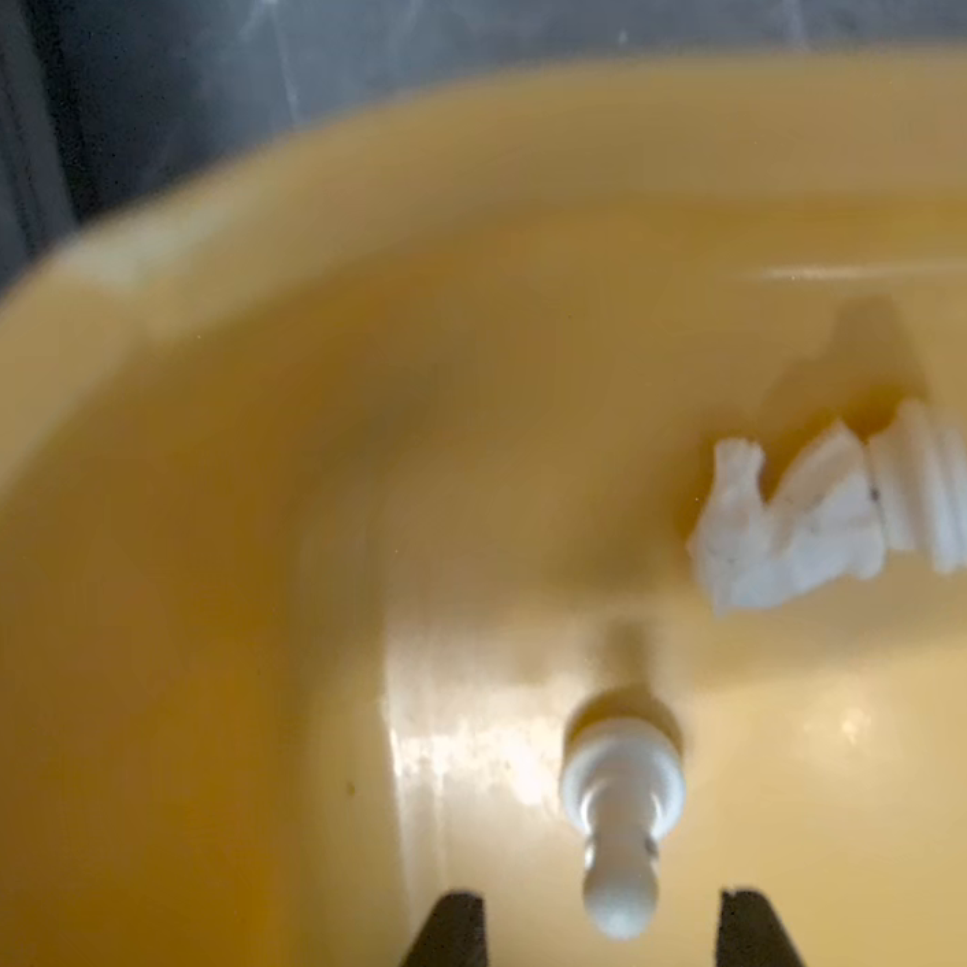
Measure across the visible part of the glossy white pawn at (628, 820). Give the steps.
Real span ≈ 2.3 cm
Edges: (608, 720), (649, 922)
Span in the image = sqrt((649 - 608)^2 + (922 - 720)^2) = 206 px
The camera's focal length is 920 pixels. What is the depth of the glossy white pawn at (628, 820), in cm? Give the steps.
Distance = focal length * real span / span in the image = 920 * 2.3 / 206 = 10.3 cm
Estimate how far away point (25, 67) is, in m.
0.081
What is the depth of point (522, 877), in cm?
12.3
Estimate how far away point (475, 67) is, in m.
0.100
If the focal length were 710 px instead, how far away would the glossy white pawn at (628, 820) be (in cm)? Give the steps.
Distance = focal length * real span / span in the image = 710 * 2.3 / 206 = 7.9 cm
